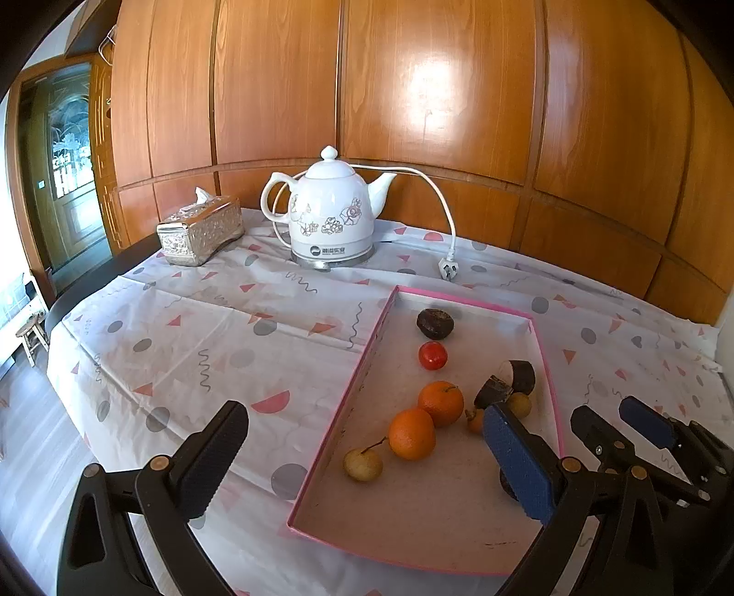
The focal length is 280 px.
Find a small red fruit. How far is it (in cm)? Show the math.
Position in the image: (431, 355)
Edges: (426, 342), (439, 368)
Size in the image = √((439 - 426)² + (368 - 342)²) = 29 px
Real size ≈ 2.9 cm
Distance from the camera = focal length × real size / size in the image = 280 × 2.9 / 29 = 28.0 cm
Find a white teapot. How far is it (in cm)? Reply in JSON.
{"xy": [332, 214], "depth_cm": 40.5}
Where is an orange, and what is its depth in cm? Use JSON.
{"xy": [411, 435], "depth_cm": 18.3}
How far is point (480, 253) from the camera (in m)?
0.496
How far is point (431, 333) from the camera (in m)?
0.305
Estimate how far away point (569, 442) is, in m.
0.203
